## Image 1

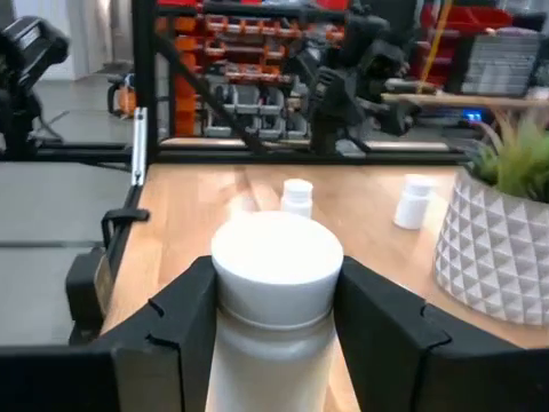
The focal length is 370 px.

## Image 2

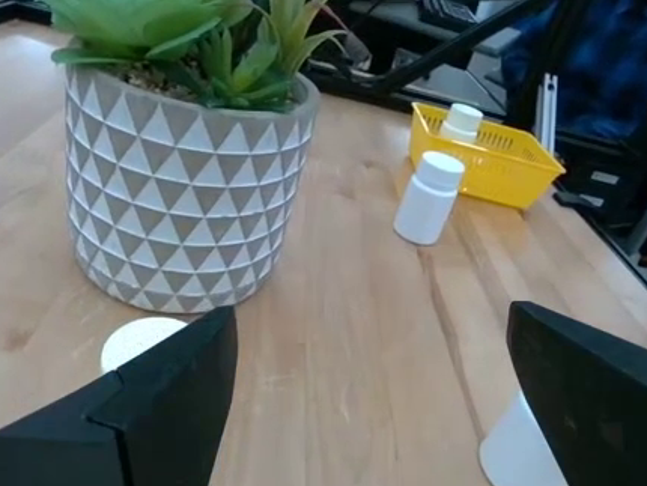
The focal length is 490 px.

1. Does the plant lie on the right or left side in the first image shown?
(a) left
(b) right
(b)
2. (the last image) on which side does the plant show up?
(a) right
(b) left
(b)
